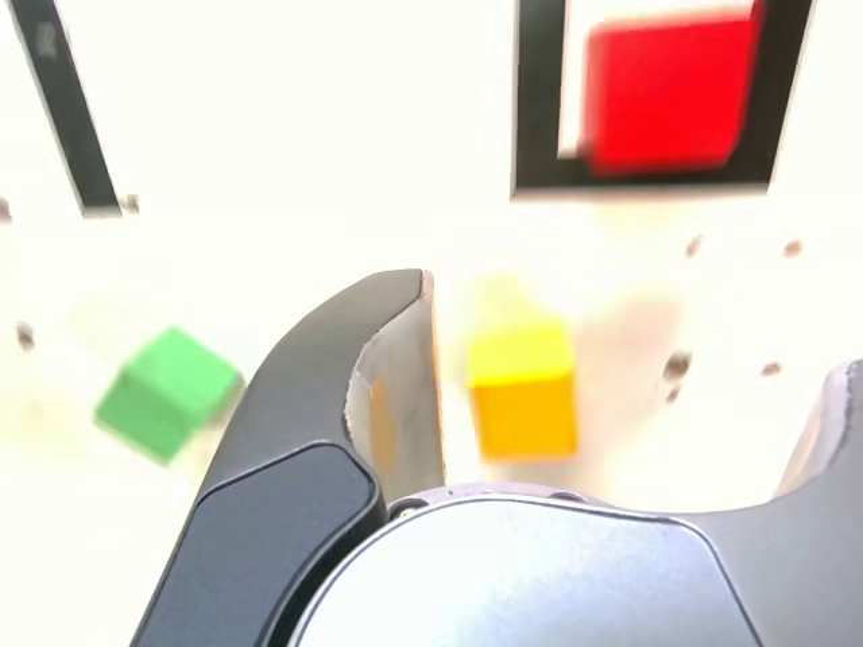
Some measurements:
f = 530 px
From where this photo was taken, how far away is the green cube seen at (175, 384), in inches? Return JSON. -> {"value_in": 9.0}
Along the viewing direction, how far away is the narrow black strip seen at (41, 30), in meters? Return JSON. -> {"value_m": 0.201}
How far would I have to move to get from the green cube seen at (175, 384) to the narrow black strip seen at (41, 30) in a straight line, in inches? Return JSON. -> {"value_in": 5.8}
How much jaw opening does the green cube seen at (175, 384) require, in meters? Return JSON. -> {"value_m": 0.042}
